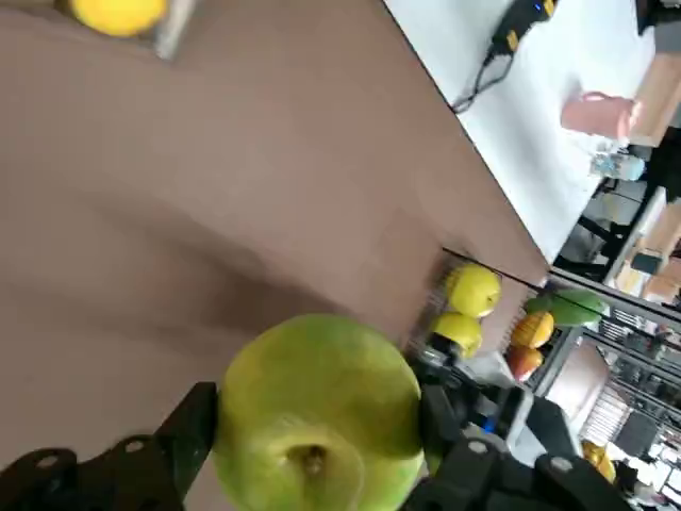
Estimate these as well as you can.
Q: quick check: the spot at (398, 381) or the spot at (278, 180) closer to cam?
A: Going with the spot at (398, 381).
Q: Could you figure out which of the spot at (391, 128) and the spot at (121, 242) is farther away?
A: The spot at (391, 128) is further.
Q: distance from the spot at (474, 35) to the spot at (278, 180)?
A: It comes to 45.8 cm.
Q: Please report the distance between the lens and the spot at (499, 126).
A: Its depth is about 87.7 cm.
